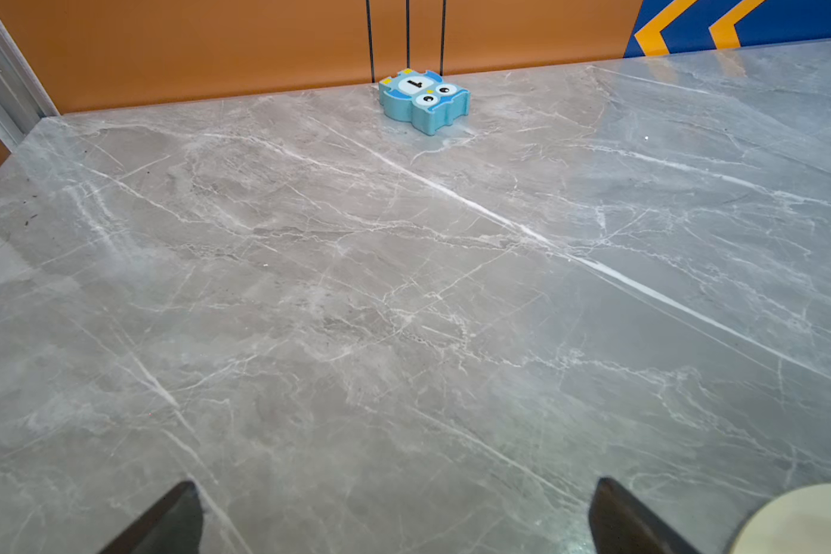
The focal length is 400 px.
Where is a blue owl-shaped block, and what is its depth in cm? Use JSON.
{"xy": [420, 100], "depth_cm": 32.0}
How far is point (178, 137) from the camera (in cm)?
32.5
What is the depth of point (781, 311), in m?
0.203
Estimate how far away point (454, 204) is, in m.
0.264
